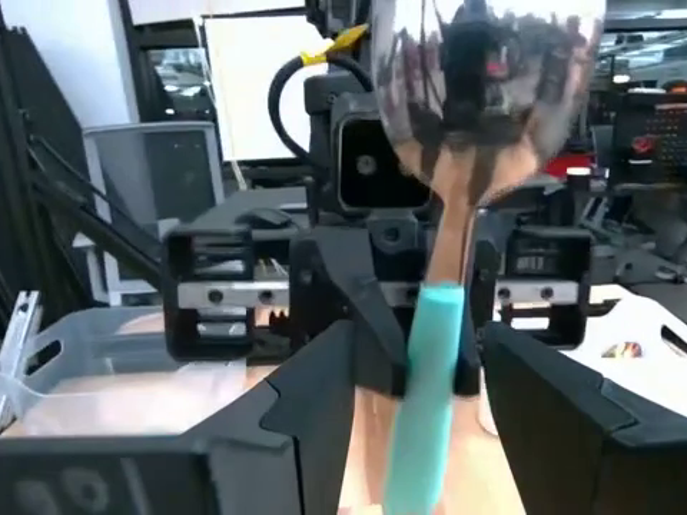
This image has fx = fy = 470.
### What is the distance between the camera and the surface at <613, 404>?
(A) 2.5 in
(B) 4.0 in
A

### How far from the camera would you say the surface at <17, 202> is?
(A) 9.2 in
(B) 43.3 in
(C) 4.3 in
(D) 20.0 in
D

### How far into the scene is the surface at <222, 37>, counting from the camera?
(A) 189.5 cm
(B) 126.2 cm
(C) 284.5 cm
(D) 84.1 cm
C

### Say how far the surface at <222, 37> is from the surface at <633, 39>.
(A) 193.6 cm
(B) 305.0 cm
B

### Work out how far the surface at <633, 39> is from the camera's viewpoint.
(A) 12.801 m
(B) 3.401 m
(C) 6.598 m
B

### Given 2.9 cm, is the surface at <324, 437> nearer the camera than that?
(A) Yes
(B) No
B

